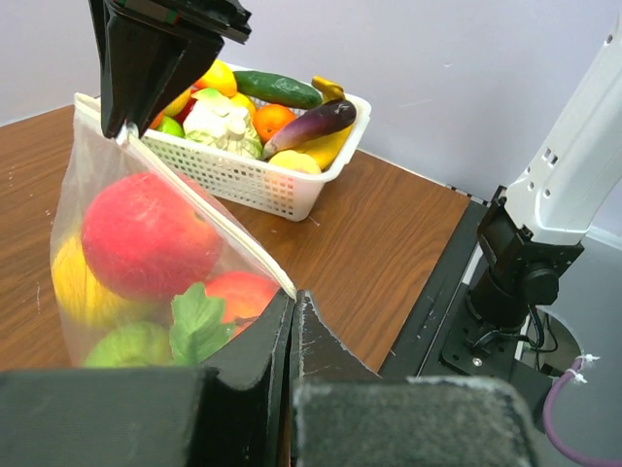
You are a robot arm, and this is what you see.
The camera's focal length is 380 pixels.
Find the depth of point (425,355).
[A] 58.2 cm
[B] 40.8 cm
Answer: B
So is point (10,269) further from the camera than 60 cm, would you say?
[A] Yes
[B] No
Answer: B
From the camera's point of view, which is nearer: point (567,244) or point (2,287)?
[A] point (567,244)
[B] point (2,287)
Answer: A
Which of point (537,231) and point (512,132) is at the greater distance from the camera?
[A] point (512,132)
[B] point (537,231)
Answer: A
Is point (32,177) at less than 30 cm from the camera?
[A] Yes
[B] No
Answer: B
